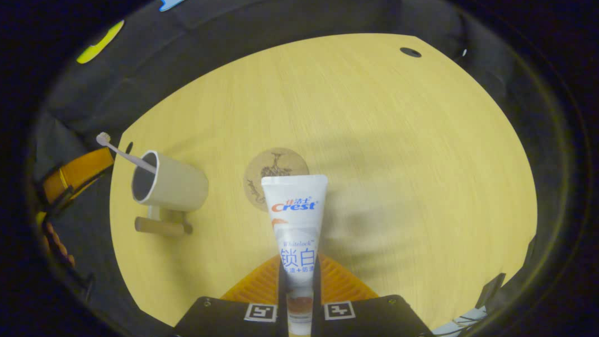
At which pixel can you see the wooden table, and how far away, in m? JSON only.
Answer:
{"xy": [415, 172], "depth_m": 0.200}

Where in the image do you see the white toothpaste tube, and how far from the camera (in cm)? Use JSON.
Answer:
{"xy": [296, 223], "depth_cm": 10.4}

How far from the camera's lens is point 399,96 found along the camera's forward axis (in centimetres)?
24.5

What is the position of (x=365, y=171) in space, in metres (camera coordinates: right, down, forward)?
(0.083, 0.003, 0.217)

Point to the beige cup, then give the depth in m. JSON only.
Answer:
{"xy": [175, 186], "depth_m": 0.193}

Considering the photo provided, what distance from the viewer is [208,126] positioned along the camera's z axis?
313 mm

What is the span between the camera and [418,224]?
177mm

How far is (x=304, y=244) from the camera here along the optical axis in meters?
0.107

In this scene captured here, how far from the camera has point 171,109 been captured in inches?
15.44

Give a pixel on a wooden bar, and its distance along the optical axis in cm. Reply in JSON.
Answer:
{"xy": [161, 226], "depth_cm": 18.1}

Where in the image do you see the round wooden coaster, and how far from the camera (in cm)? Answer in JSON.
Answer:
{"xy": [275, 169], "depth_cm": 24.0}

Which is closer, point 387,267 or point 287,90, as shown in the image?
point 387,267

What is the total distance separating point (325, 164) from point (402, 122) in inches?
5.50

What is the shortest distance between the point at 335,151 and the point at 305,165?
0.148 ft

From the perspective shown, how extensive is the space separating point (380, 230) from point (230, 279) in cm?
22.0

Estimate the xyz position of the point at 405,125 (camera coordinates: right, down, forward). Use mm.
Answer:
(154, -75, 226)

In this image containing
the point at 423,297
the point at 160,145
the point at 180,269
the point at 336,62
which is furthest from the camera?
the point at 160,145

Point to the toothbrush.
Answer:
(121, 153)

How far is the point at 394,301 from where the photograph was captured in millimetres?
55

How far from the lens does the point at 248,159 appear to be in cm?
26.1

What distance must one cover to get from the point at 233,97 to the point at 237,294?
371 millimetres

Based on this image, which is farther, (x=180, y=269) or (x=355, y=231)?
(x=180, y=269)

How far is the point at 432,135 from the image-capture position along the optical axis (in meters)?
0.210
